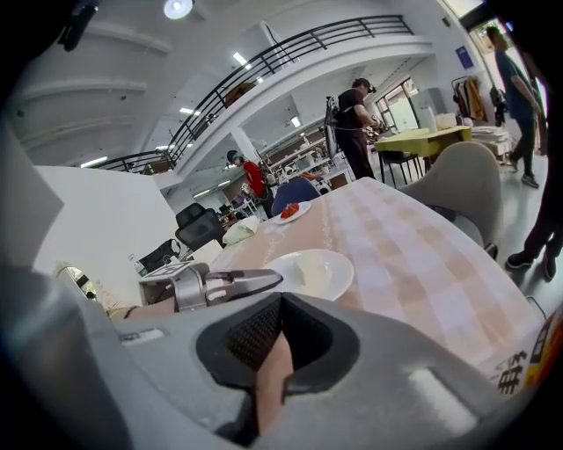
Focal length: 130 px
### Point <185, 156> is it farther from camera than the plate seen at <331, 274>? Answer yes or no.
Yes

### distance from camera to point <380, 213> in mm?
240 mm

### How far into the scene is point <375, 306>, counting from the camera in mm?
115 mm

